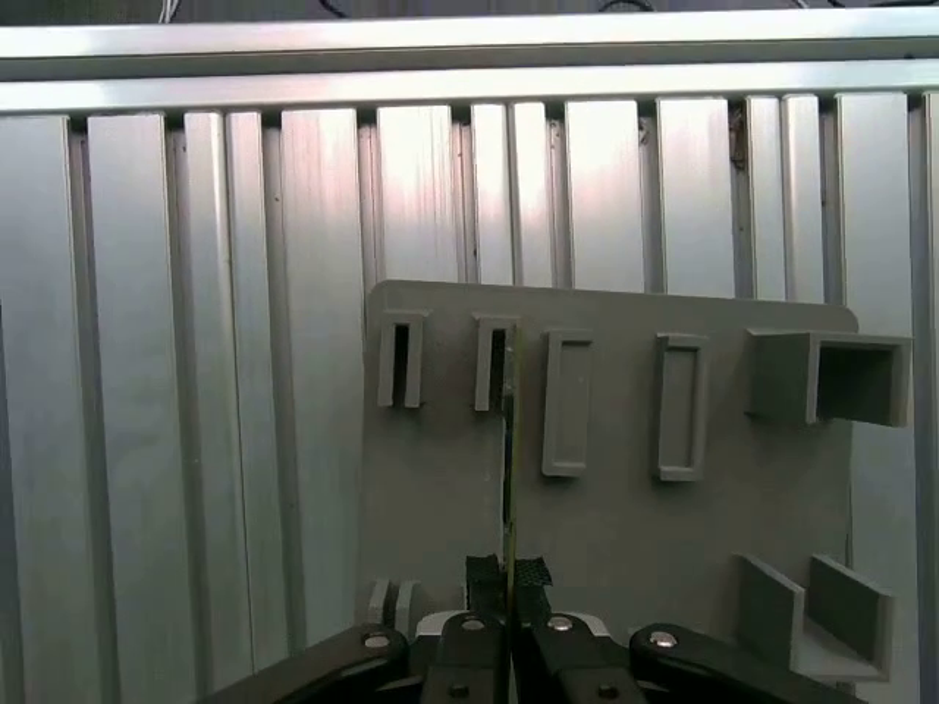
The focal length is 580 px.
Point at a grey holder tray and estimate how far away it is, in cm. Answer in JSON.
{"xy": [682, 448], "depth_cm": 23.2}
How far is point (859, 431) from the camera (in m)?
0.251
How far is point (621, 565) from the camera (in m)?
0.242
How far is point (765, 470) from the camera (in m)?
0.243
